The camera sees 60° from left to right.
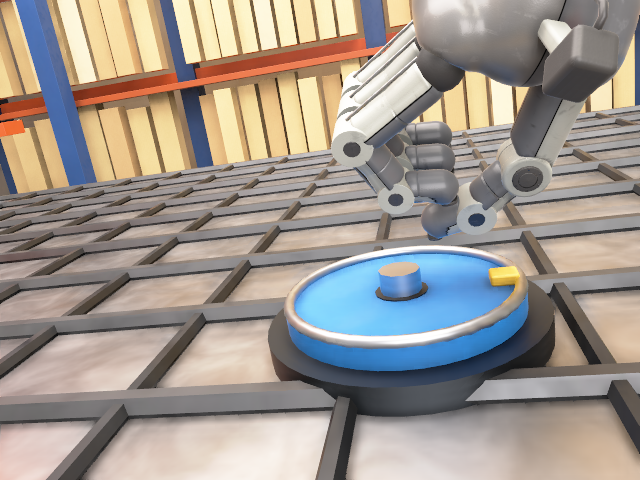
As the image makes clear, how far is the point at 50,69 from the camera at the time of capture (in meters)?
2.722

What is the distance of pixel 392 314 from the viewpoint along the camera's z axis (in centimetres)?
34.4

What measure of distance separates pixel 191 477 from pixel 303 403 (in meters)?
0.071

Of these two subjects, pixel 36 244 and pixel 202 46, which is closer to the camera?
pixel 36 244

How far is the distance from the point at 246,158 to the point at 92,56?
3.101 ft

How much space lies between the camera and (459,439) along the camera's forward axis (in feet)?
0.893

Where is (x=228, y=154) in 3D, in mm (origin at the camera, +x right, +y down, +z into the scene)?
(-467, -436, 2833)

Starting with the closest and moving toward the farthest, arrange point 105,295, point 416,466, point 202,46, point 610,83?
point 416,466
point 105,295
point 610,83
point 202,46

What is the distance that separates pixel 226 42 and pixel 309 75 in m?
0.829

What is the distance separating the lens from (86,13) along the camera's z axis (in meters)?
2.765

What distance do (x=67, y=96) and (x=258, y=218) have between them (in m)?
2.422

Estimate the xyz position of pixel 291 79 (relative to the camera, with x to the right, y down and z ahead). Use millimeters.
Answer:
(-139, -784, 2712)

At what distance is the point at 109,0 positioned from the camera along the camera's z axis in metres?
2.700

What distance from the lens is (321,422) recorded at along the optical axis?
304 mm

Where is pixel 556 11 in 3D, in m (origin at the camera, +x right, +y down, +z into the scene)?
(0.103, -0.099, 0.241)

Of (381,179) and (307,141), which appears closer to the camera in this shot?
(381,179)

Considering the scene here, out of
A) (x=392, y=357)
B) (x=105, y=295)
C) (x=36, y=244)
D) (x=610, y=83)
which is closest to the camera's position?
(x=392, y=357)

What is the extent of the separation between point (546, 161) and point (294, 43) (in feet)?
8.243

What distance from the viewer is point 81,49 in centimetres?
282.5

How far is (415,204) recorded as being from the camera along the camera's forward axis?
2.409ft

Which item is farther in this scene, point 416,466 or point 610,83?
point 610,83

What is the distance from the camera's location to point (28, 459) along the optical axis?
0.316m

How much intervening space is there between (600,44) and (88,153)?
3.049 m
